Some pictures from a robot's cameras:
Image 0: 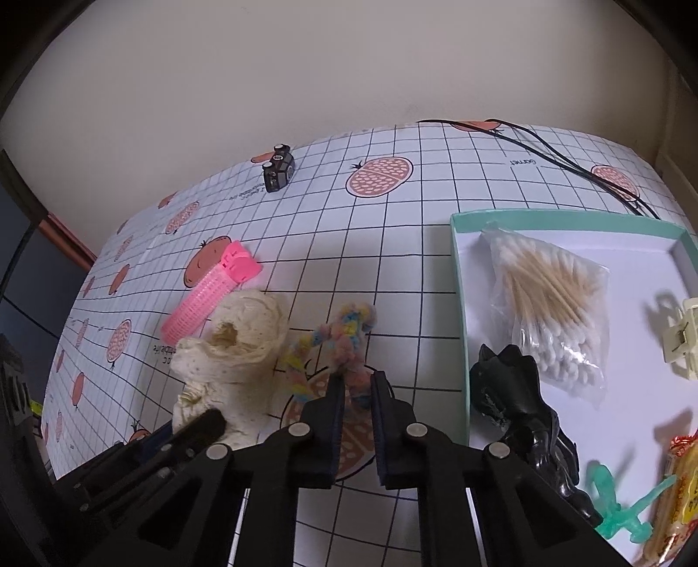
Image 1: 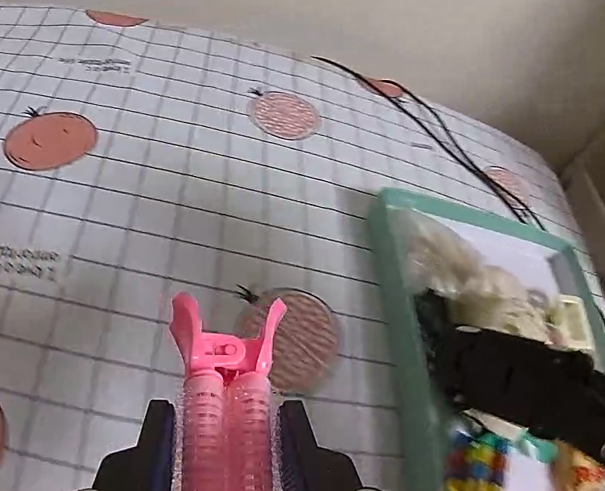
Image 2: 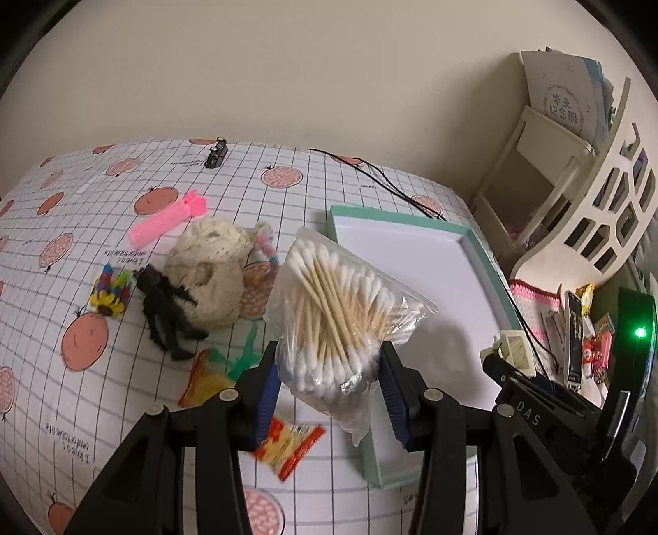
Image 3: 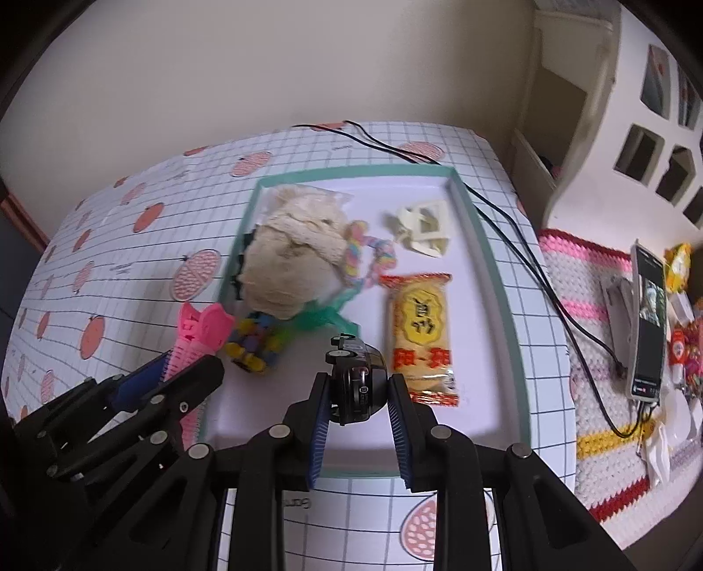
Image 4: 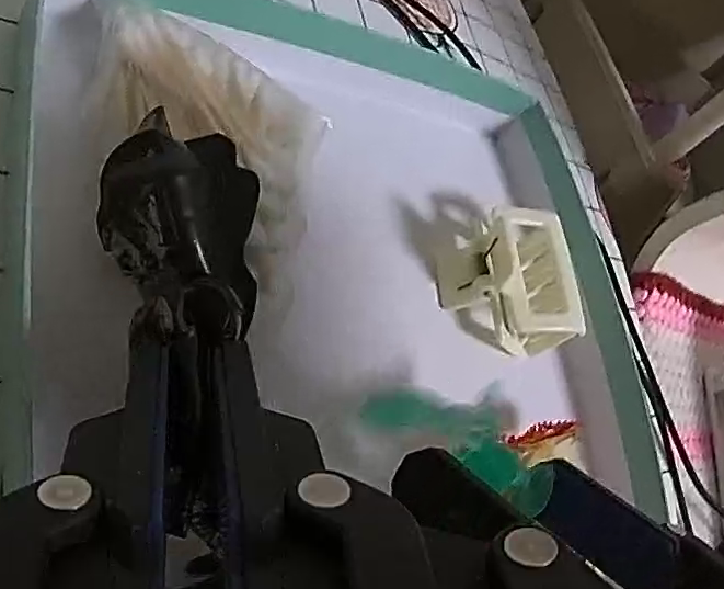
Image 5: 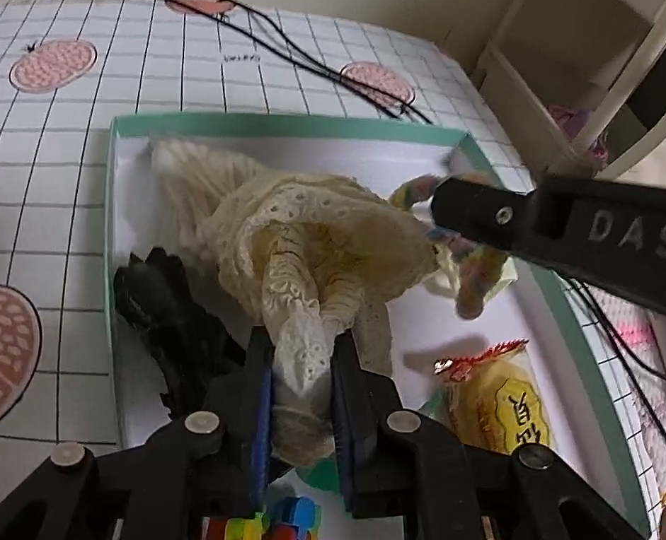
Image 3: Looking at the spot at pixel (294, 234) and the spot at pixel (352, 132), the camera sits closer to the spot at pixel (294, 234).
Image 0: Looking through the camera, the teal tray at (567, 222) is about 126 mm away.
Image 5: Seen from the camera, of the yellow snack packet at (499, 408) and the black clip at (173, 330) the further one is the yellow snack packet.
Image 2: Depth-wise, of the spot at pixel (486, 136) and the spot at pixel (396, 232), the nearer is the spot at pixel (396, 232).
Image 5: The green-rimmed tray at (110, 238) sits 169 mm from the camera.
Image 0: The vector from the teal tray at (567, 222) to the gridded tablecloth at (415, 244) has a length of 110 mm.
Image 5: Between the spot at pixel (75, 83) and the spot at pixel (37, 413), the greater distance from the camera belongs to the spot at pixel (75, 83).
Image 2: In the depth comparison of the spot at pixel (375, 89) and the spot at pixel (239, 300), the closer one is the spot at pixel (239, 300).
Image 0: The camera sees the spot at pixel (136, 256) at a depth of 361 mm.
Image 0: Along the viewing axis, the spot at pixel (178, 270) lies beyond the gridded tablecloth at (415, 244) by 88 mm.
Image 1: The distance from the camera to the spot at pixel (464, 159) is 478 mm.
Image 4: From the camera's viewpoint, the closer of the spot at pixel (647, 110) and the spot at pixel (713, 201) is the spot at pixel (713, 201).
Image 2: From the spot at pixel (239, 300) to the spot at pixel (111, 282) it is 131 mm.
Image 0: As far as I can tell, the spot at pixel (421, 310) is 155 mm from the camera.
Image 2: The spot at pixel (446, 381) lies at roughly 223 mm from the camera.
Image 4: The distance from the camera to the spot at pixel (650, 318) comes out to 366 mm.
